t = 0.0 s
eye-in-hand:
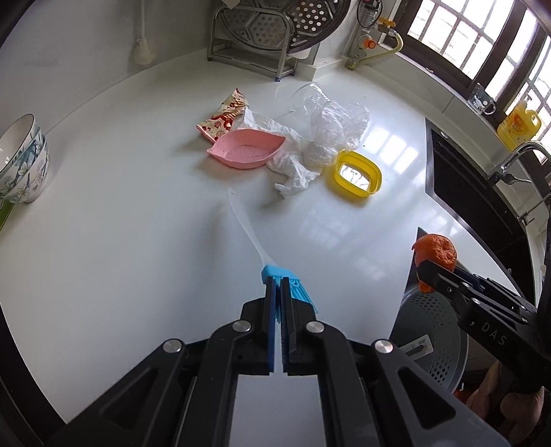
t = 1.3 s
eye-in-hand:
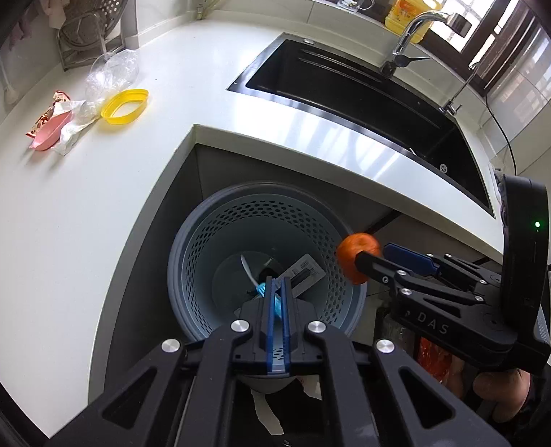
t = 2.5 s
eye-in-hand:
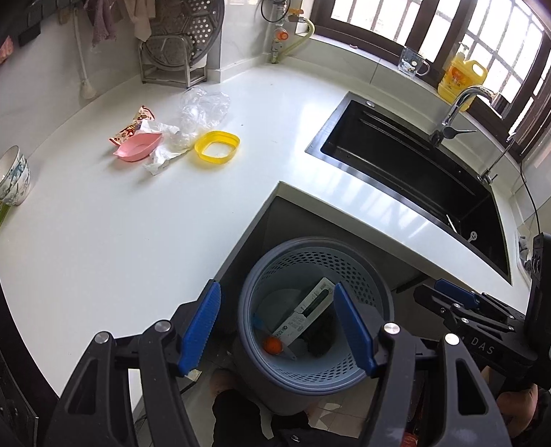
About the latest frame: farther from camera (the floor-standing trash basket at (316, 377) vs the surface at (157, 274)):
the floor-standing trash basket at (316, 377)
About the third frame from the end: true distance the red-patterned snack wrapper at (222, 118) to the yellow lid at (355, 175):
207 mm
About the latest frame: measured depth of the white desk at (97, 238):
248 mm
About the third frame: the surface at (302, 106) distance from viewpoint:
504 mm
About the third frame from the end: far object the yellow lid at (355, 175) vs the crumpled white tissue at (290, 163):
the yellow lid
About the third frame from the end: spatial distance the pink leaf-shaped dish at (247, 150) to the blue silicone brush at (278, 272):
202 mm
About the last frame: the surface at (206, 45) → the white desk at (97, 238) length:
484 mm
